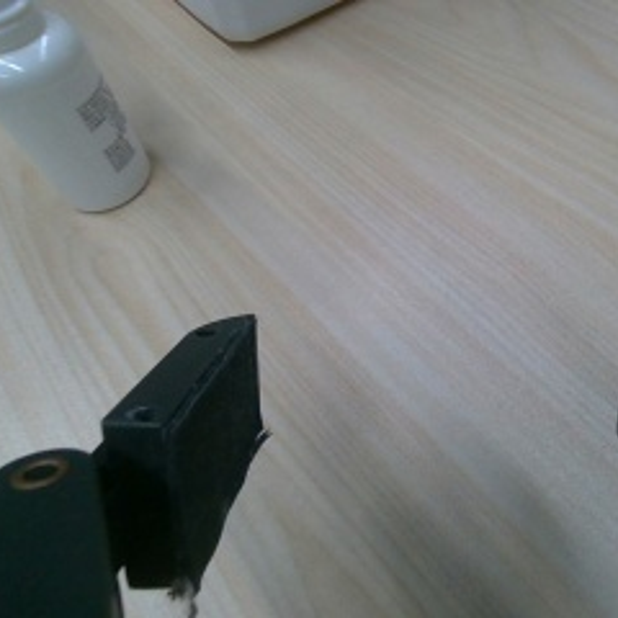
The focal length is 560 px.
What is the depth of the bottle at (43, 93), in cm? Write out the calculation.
Actual span ~ 2.9 cm
Edges: (5, 124), (88, 58)
Span in pixels = sqrt((88 - 5)**2 + (124 - 58)**2) = 106 px
Depth = focal length * actual span / span in pixels = 560 * 2.9 / 106 = 15.3 cm
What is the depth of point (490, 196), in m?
0.177
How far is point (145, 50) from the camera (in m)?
0.228
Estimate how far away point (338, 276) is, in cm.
16.5
